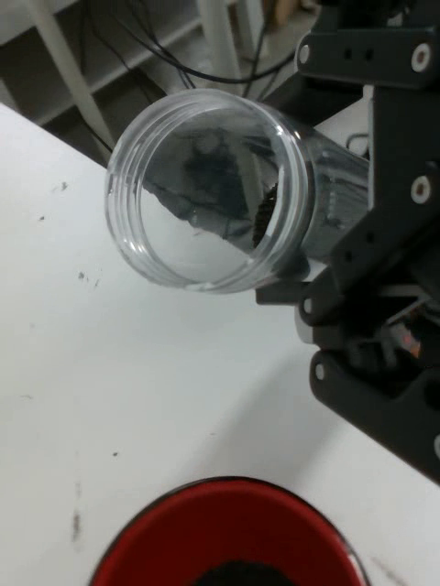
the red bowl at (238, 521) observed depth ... 0.321 meters
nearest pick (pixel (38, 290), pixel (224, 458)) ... pixel (224, 458)
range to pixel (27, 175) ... 0.603 meters
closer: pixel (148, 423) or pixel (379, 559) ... pixel (379, 559)
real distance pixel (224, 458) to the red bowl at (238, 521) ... 0.065 meters
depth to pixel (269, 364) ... 0.417 meters
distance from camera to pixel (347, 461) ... 0.367 meters
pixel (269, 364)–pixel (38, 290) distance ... 0.227 meters
